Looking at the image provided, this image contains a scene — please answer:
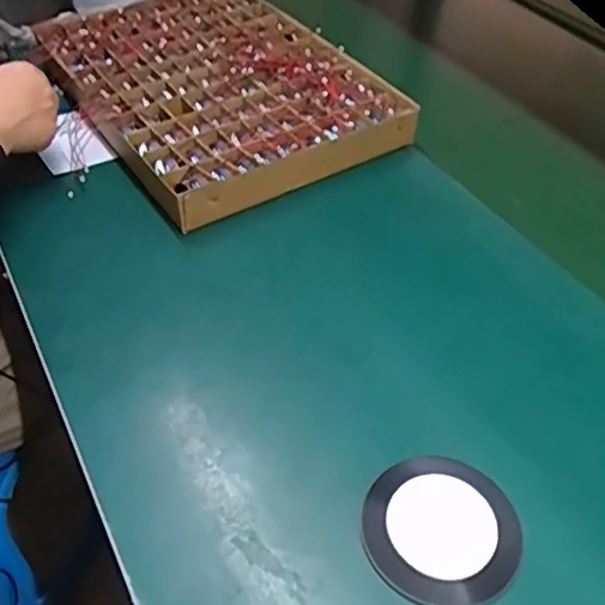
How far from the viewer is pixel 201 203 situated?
62.9 cm

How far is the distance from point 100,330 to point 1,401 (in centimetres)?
22.6

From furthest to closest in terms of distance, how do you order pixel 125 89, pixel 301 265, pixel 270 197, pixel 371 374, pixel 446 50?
pixel 446 50
pixel 125 89
pixel 270 197
pixel 301 265
pixel 371 374

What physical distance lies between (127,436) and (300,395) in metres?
0.132

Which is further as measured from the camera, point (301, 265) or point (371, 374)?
point (301, 265)

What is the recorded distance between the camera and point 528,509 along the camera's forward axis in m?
0.475

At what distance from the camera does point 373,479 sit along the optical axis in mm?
464

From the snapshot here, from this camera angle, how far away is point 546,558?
17.34 inches

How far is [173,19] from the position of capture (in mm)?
886

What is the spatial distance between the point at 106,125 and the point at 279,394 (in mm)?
376

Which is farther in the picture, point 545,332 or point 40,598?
point 40,598

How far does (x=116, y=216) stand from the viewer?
64.0cm

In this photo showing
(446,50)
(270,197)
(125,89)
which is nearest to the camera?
(270,197)

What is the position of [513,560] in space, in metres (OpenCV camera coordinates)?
(0.133, 0.163, 0.426)

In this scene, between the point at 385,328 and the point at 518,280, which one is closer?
the point at 385,328

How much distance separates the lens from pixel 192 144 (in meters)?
0.685

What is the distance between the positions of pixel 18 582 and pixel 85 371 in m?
0.542

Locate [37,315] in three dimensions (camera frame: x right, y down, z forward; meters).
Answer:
(-0.227, 0.011, 0.568)

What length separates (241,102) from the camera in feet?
2.441

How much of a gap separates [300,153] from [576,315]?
30.1cm

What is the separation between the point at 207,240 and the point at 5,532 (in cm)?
50.0

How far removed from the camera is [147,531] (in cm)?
43.6

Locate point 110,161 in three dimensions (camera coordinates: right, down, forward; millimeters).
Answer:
(-208, -153, 722)
